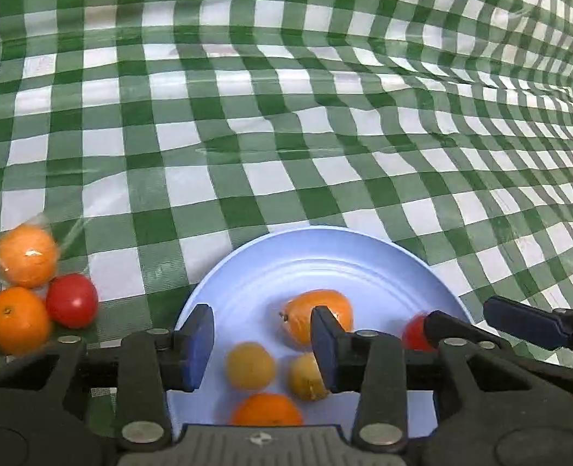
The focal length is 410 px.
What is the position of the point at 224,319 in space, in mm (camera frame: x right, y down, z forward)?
(-36, 50, 229)

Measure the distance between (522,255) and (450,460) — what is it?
361 millimetres

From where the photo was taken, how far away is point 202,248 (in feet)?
0.843

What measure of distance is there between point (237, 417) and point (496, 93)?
0.538 m

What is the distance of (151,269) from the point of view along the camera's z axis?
9.50 inches

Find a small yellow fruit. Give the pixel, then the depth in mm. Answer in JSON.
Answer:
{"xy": [251, 365], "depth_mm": 204}

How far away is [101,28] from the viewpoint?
0.338 m

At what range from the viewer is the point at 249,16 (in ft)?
1.306

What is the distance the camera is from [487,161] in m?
0.415

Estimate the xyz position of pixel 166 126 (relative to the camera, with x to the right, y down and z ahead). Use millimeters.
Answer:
(-97, -86, 311)

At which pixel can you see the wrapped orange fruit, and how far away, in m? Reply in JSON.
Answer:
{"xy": [26, 257], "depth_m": 0.191}

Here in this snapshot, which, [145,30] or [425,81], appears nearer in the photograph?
[145,30]

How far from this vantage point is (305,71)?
38.6 centimetres

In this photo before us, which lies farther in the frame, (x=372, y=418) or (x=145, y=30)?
(x=145, y=30)

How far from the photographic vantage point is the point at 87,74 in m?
0.314

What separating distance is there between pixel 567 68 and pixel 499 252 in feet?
2.016

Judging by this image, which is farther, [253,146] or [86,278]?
[253,146]

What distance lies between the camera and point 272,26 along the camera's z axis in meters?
0.416

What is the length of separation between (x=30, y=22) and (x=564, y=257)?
598mm

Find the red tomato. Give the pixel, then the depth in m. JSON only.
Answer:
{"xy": [73, 301], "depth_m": 0.199}
